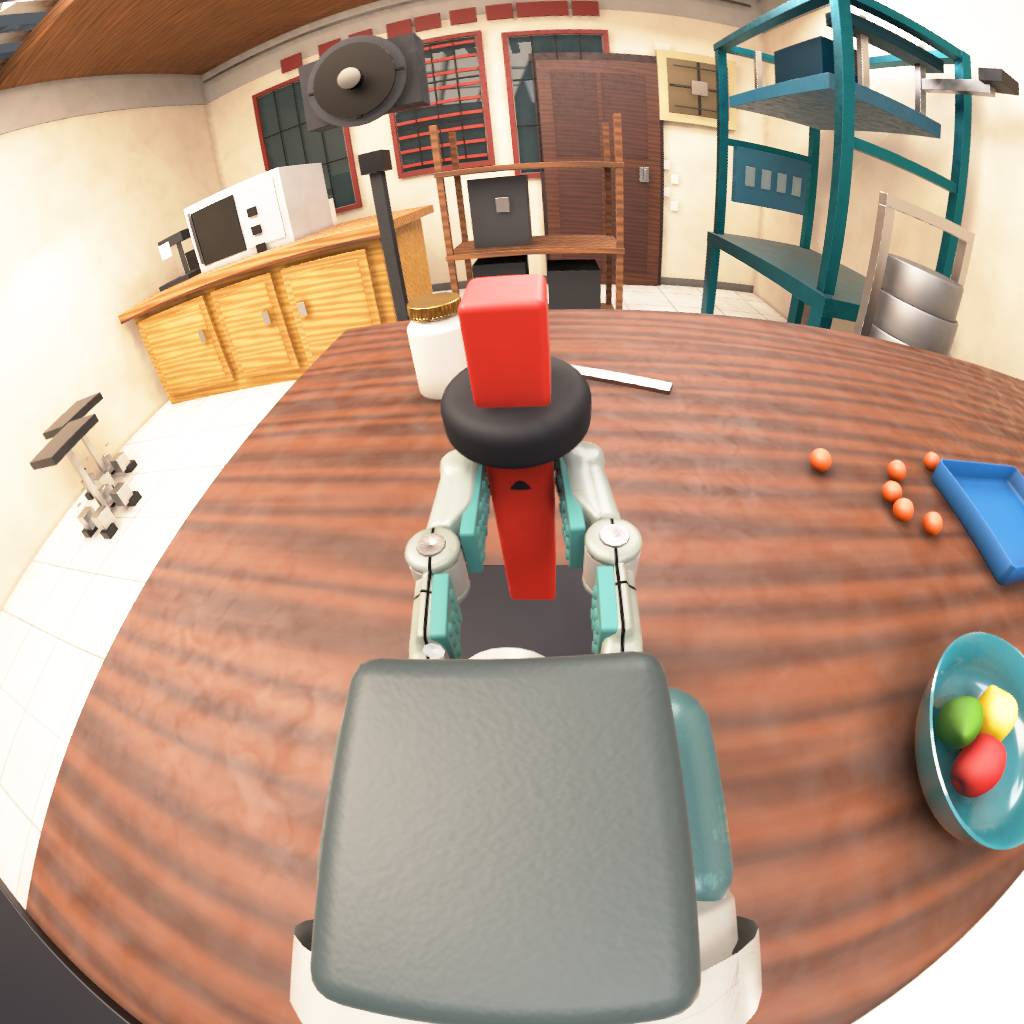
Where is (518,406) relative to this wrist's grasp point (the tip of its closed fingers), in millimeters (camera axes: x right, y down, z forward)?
(-2, -18, -21)

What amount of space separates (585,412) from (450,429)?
32mm

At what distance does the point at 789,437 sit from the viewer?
17.93 inches

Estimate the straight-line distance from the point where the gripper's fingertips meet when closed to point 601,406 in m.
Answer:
0.435

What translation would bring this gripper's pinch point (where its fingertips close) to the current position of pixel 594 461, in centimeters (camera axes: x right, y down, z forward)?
(1.9, -0.8, -0.6)

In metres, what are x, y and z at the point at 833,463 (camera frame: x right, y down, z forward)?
(0.376, -0.057, 0.416)

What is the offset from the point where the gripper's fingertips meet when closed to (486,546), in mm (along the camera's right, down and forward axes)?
(-25, 35, 254)

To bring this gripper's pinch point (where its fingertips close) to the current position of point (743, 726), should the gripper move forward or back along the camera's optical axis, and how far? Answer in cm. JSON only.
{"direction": "forward", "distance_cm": 11.8}

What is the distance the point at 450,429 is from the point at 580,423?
0.100 ft

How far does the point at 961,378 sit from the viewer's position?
23.61 inches

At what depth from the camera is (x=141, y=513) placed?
178.2 cm

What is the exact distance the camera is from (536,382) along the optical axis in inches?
3.66

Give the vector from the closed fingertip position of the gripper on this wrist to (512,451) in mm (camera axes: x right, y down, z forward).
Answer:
(-3, -8, -24)

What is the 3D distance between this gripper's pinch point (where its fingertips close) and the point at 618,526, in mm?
33

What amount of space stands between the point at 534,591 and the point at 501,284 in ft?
0.368

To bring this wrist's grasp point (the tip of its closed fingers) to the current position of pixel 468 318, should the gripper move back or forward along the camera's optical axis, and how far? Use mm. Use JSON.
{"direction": "back", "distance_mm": 38}

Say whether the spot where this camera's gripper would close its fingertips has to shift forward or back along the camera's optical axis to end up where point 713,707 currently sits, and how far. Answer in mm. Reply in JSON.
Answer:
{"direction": "forward", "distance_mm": 131}

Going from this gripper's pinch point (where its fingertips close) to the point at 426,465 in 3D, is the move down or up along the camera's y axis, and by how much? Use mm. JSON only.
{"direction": "up", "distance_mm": 44}

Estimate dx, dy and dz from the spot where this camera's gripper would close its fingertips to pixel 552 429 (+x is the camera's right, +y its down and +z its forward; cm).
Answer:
(0.6, -1.2, -2.5)

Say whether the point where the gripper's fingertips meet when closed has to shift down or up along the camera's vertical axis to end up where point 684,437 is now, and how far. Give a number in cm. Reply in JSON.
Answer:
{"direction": "up", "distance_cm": 7.8}
